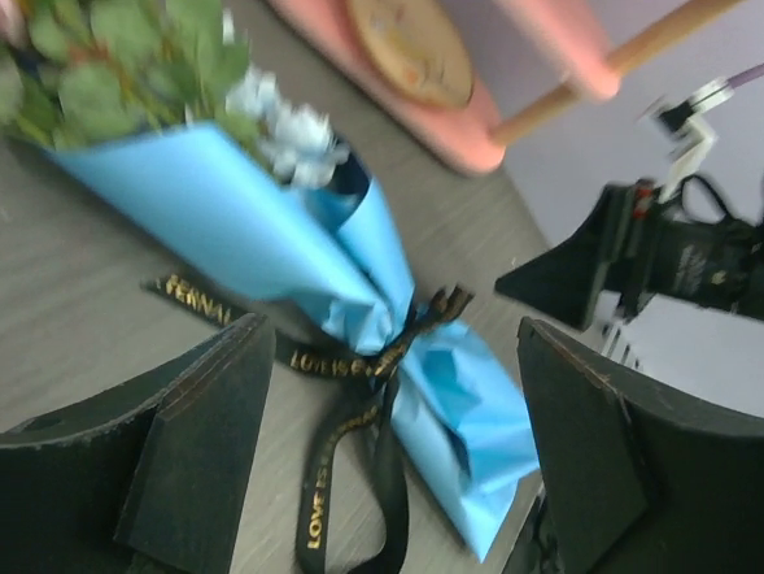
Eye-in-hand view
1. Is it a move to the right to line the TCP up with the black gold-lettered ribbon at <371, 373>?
No
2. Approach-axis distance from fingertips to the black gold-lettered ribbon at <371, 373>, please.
Roughly 0.093 metres
